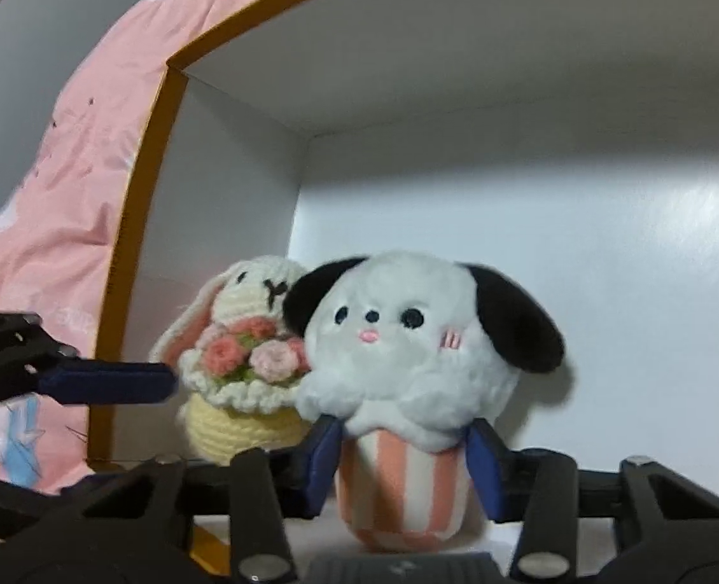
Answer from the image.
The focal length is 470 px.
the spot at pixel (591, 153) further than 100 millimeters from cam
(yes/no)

Yes.

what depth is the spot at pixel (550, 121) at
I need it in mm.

About 201 millimeters.

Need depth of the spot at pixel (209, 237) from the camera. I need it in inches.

About 9.8 inches.

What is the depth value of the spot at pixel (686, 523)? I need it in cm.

About 5.4 centimeters.

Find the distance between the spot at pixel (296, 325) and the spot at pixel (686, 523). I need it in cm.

About 16.5 centimeters.

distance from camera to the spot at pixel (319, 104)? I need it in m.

About 0.251 meters.

